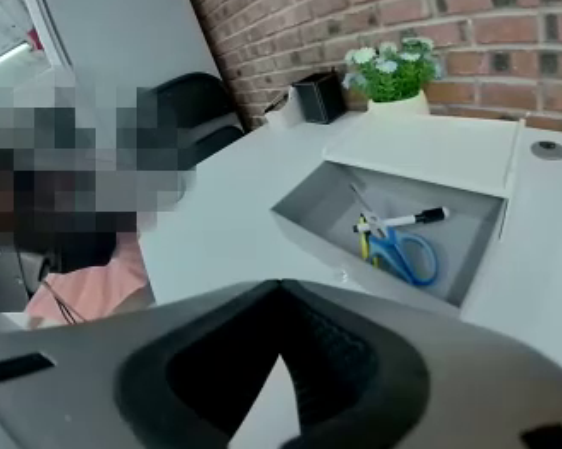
Input: What's the depth to the box at pixel (325,207)?
Output: Looks like 14.4 inches.
Input: ok so the point at (192,12) and the point at (81,31), which one is further away from the camera in this shot
Output: The farther one is the point at (192,12).
Input: Need to know if the point at (108,212) is further from the camera than the point at (265,197). Write 1 for yes and 0 for no.
Output: 0
Input: I want to know how far the point at (284,263) is from the camera.
Output: The camera is 13.3 inches from the point at (284,263).
Input: Quick one: depth of the point at (274,215)?
Output: That's 13.0 inches.
Input: The point at (403,2): less than 30 inches from camera? Write 1 for yes and 0 for no.
Output: 1
